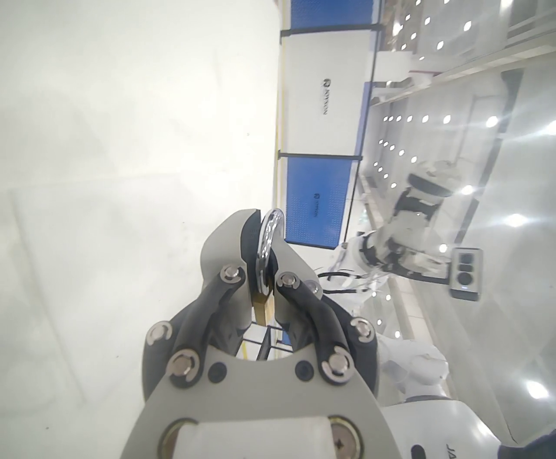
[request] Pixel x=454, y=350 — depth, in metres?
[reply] I'd say 3.136 m.
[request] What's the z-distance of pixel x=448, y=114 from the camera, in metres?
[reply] 4.353 m, roughly.
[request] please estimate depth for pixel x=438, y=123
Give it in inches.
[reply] The depth is 188.1 in.
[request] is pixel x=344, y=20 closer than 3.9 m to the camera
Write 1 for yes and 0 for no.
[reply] 1
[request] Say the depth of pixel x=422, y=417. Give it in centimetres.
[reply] I'd estimate 36.8 cm.
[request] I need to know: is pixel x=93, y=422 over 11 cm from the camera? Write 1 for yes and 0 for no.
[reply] 1
